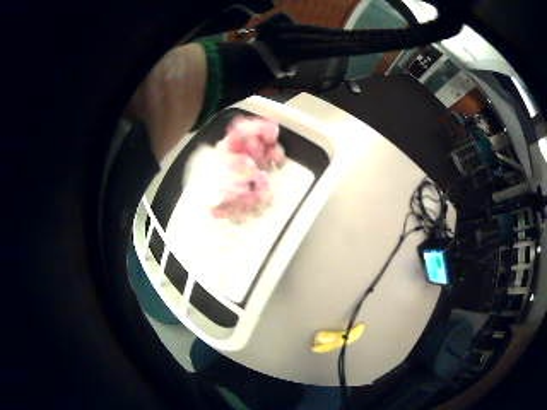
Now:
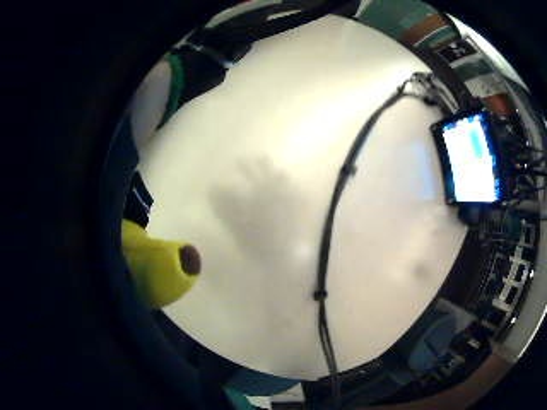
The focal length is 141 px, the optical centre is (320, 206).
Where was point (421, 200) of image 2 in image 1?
[408, 290]
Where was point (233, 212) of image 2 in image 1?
[335, 327]
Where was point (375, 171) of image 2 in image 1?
[385, 293]
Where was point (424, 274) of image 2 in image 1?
[415, 316]
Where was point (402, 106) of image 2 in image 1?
[399, 245]
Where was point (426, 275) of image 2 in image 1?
[416, 317]
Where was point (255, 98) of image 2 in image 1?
[330, 280]
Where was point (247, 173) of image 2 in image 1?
[338, 314]
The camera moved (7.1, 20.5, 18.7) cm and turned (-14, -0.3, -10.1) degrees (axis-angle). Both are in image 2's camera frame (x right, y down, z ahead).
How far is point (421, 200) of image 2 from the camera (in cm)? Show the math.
Same point in image 1: (408, 290)
Lens distortion: too large to triangulate
Estimated depth ~ 15.8 cm
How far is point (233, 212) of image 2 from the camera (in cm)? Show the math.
Same point in image 1: (335, 327)
Lens distortion: too large to triangulate
Estimated depth ~ 11.1 cm
